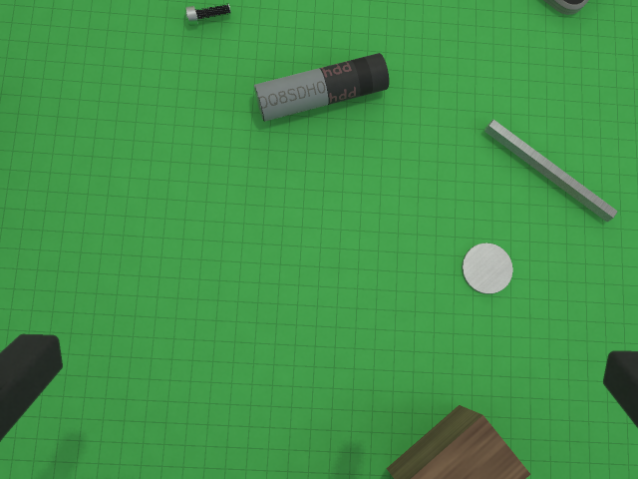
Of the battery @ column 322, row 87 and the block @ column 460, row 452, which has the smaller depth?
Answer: block
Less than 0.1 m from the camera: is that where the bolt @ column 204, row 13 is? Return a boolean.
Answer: False
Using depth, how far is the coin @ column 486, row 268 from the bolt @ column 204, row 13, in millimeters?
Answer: 192
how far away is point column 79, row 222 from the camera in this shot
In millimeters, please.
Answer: 280
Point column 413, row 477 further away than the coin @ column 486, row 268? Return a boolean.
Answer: False
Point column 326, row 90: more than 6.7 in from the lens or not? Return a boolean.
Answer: True
